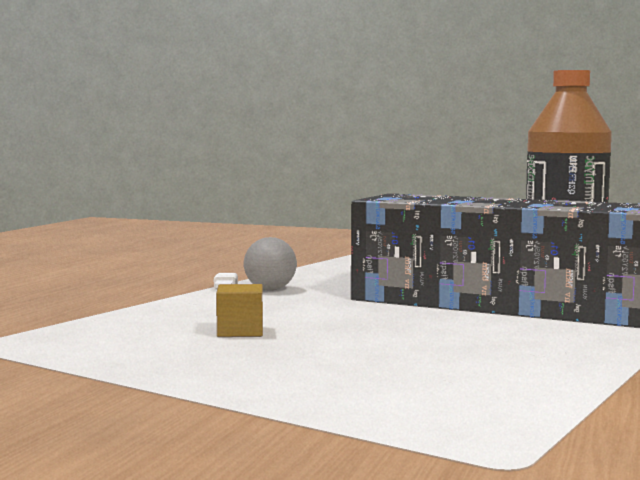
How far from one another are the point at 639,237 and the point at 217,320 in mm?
261

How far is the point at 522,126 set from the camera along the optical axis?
4.041 metres

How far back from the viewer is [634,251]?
1.831 feet

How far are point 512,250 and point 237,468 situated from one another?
1.009 ft

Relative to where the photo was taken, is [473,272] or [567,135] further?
[567,135]

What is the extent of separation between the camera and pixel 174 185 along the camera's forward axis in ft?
13.555

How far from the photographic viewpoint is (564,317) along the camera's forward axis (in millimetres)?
582

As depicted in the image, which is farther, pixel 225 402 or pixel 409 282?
pixel 409 282

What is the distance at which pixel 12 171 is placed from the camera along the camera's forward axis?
4.150 meters

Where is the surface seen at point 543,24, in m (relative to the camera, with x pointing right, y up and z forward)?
(0.978, 0.943, 3.979)

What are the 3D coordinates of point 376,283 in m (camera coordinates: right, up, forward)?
(0.039, -0.030, 0.636)

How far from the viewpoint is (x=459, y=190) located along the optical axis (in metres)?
4.088

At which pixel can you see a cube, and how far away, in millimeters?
(239,310), 534 millimeters

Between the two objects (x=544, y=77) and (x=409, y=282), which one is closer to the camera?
(x=409, y=282)

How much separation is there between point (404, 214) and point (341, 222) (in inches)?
138.06

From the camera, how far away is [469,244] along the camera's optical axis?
0.603 m

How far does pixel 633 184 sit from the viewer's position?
4.057 metres

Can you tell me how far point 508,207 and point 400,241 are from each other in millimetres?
78
